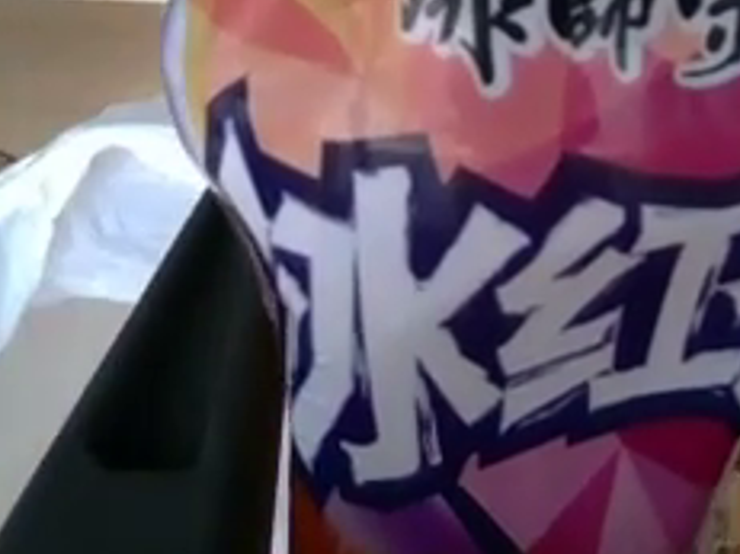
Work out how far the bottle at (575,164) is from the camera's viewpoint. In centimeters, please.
6.6
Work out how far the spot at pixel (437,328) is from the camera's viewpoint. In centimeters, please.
7.3
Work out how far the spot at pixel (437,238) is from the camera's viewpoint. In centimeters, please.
6.9
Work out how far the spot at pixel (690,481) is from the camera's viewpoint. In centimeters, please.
8.3
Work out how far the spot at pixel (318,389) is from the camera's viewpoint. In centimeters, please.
8.1
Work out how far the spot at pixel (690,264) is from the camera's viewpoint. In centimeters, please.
7.0
